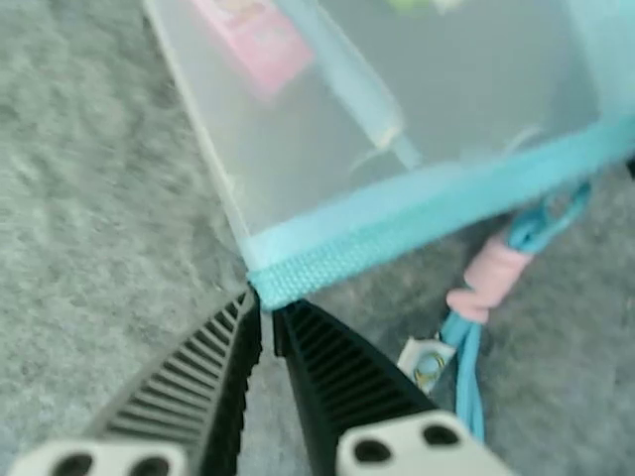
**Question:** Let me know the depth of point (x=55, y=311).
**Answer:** About 15.4 cm.

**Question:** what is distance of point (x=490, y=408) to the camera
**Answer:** Roughly 17.1 cm from the viewpoint.

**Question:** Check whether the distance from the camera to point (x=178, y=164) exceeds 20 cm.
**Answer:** nope

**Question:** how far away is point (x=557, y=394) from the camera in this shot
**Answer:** It's 16.9 cm away.

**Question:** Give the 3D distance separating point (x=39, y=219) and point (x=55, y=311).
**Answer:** Looks like 3.3 cm.

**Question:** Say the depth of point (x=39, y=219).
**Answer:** Somewhere near 14.2 cm.

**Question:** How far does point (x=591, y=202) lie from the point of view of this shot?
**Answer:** Approximately 14.1 cm.

